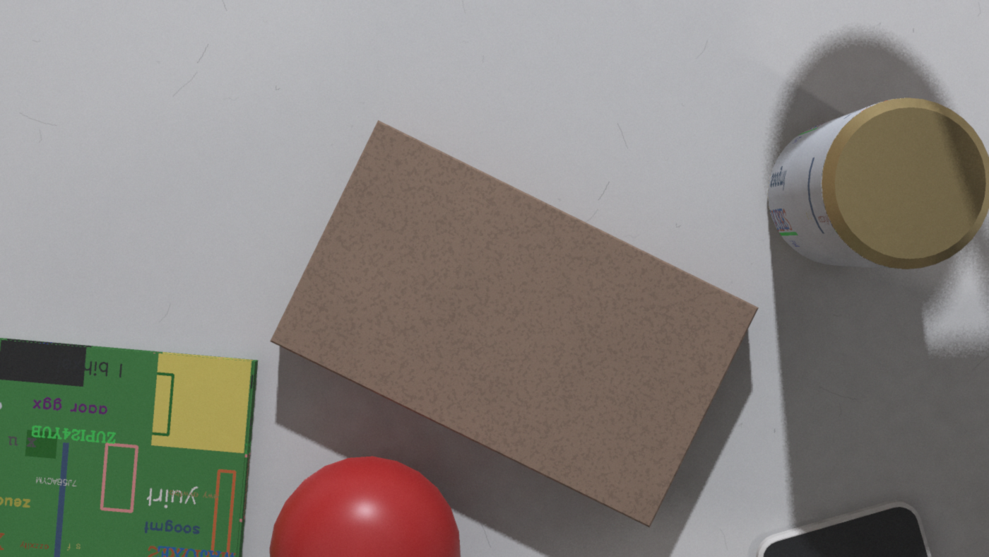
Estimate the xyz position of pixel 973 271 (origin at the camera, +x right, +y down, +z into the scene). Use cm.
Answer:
(22.3, -0.3, 69.7)

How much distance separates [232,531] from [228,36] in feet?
0.75

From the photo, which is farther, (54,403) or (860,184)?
(54,403)

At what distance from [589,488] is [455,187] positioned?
0.479ft

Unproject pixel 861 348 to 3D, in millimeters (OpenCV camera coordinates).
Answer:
(171, 32, 698)

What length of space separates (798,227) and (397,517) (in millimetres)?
210

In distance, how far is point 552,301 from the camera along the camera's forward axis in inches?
26.15

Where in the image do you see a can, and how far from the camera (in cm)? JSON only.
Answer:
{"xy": [882, 186], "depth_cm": 57.4}

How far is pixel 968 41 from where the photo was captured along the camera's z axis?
69.5cm

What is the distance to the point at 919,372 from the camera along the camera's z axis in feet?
2.29

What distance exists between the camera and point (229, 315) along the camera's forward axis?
2.287 ft

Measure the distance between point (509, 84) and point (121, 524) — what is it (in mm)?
270

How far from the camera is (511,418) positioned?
0.67 metres

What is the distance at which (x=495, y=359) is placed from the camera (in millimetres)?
665

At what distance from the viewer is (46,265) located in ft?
2.29

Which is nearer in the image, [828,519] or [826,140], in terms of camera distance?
[826,140]

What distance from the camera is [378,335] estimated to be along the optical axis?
0.66m

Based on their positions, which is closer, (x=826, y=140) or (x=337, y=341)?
(x=826, y=140)
